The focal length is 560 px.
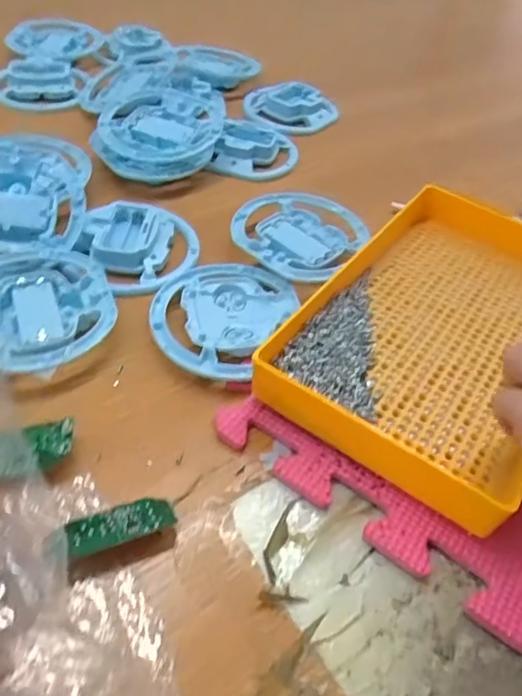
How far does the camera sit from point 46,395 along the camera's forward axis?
326 millimetres

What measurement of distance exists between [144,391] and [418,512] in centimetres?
16.8

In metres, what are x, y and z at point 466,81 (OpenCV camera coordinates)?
(0.275, -0.358, 0.738)

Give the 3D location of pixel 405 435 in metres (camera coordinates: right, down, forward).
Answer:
(0.079, 0.047, 0.308)

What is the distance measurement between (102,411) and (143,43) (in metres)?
0.509

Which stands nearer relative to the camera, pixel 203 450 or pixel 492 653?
pixel 492 653

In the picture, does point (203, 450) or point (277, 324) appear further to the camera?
point (277, 324)

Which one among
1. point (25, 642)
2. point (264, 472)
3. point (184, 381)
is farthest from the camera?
point (184, 381)

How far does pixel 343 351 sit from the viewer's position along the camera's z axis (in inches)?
13.21

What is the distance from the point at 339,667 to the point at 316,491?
0.079m

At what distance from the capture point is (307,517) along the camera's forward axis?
0.291 meters

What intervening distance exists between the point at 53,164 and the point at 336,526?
31.3cm

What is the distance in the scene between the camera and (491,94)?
72.8cm

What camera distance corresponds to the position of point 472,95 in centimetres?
70.9

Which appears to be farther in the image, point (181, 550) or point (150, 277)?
point (150, 277)

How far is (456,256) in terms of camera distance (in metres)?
0.428

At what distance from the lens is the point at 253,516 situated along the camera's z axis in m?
0.290

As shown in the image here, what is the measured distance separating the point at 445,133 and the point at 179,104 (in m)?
0.302

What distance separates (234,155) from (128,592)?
37.8 cm

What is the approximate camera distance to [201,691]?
0.783 feet

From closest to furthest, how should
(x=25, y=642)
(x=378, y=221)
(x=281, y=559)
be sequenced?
(x=25, y=642), (x=281, y=559), (x=378, y=221)

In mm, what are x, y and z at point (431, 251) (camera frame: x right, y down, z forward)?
(131, -74, 428)

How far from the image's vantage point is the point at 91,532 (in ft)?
0.879
